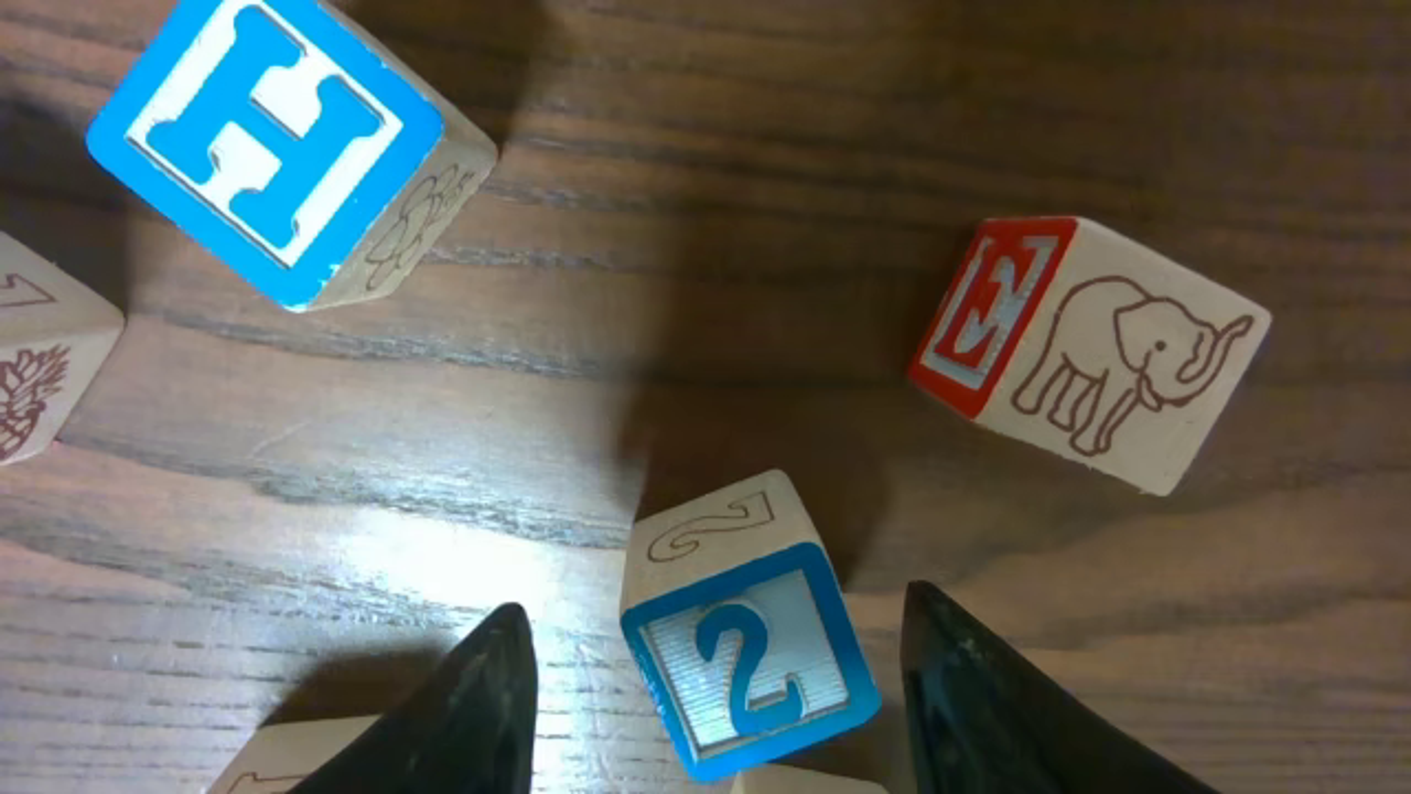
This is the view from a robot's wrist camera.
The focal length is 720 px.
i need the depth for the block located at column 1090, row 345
Looks like 92mm.
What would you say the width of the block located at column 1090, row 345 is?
About 28mm, judging by the image.
